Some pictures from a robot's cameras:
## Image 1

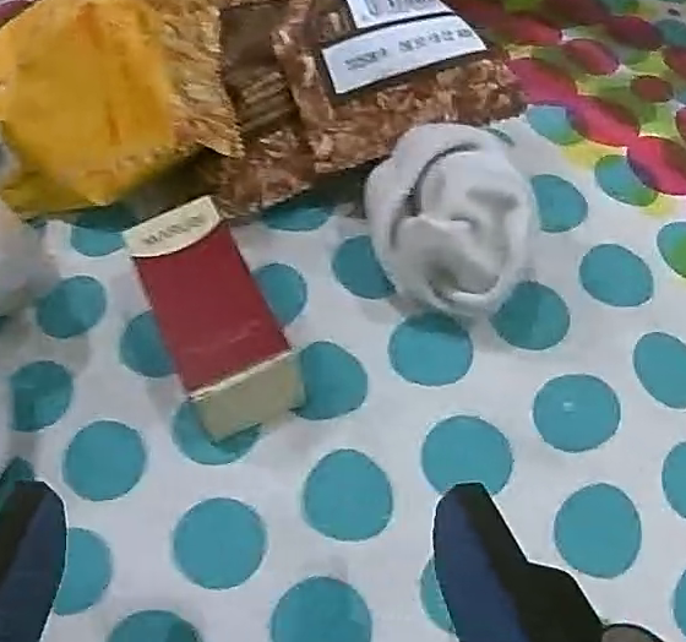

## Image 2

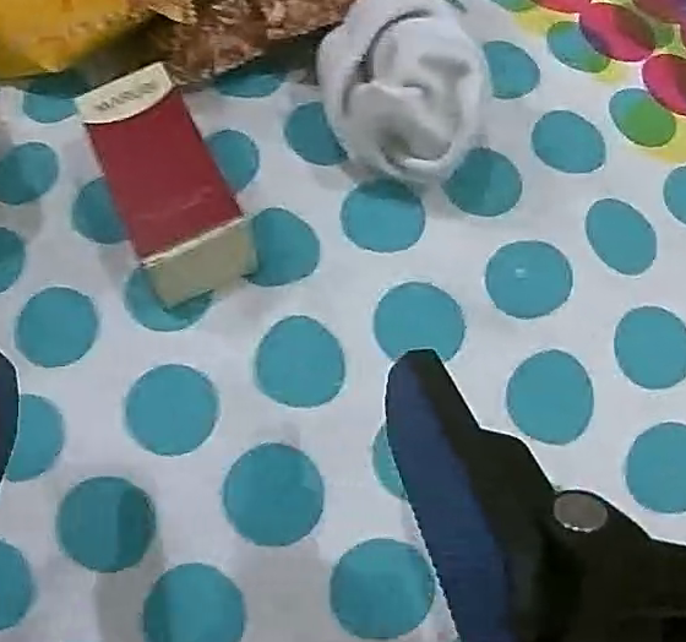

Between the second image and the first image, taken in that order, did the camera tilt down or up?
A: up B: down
A
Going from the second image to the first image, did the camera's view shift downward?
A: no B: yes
A
